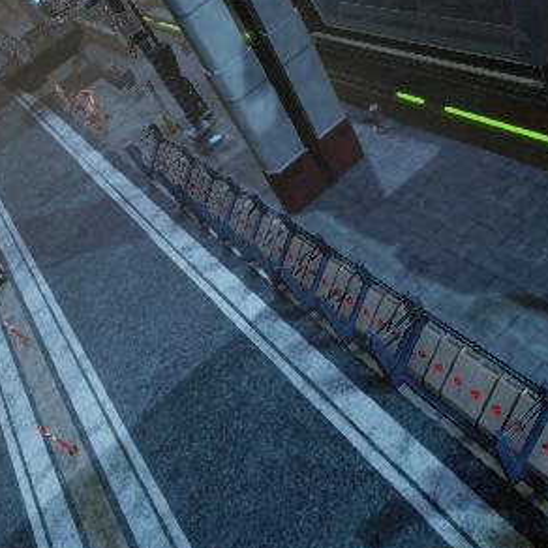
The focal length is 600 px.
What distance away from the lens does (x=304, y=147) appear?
12.9 m

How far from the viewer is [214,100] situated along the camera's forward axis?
19.3m

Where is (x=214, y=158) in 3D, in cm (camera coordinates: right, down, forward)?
(-159, -319, 1683)

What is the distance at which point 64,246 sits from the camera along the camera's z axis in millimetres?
17354

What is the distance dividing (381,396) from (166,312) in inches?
226

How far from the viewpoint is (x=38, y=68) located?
2497cm

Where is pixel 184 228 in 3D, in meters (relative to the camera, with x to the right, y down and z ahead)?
(-2.18, -1.14, 15.20)

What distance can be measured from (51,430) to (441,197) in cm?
908

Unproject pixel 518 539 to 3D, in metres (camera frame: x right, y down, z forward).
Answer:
(3.01, 3.26, 7.13)

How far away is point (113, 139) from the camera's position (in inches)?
820

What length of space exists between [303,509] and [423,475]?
184 cm

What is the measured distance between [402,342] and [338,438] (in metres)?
1.78

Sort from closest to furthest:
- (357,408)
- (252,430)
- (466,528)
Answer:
1. (466,528)
2. (357,408)
3. (252,430)

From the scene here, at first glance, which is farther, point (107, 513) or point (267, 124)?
point (267, 124)

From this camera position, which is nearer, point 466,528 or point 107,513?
point 466,528

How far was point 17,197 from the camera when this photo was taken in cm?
2116

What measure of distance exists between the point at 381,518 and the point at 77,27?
23.6 metres

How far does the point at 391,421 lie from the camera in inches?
354

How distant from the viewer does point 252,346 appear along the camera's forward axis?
11414 millimetres

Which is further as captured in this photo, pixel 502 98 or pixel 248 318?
pixel 248 318

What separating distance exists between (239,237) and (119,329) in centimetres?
337

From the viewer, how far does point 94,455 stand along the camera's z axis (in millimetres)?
11503

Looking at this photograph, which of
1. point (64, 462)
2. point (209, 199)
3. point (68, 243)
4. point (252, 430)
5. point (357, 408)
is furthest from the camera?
point (68, 243)
